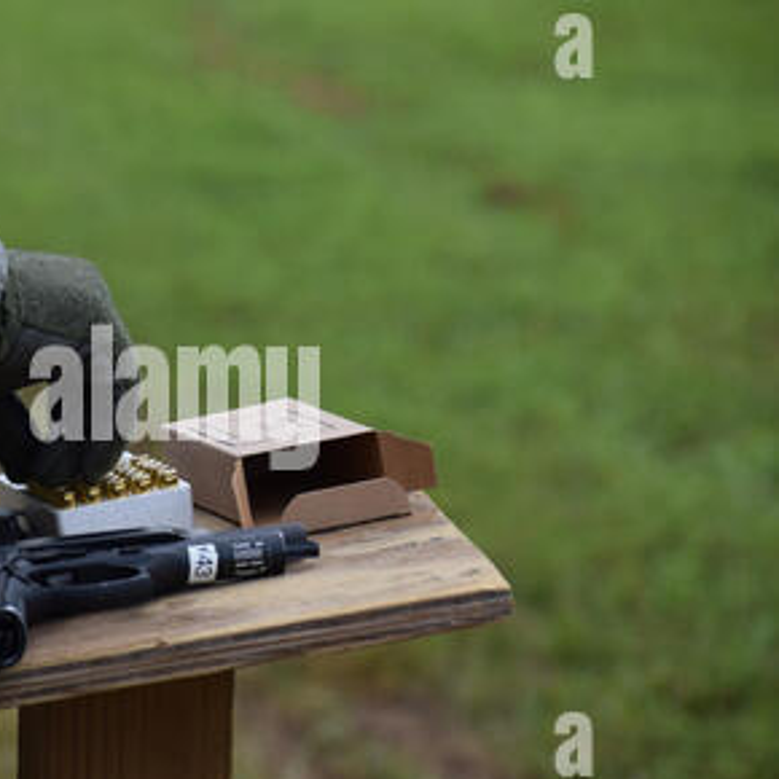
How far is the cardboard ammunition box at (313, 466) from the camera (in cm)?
302.8
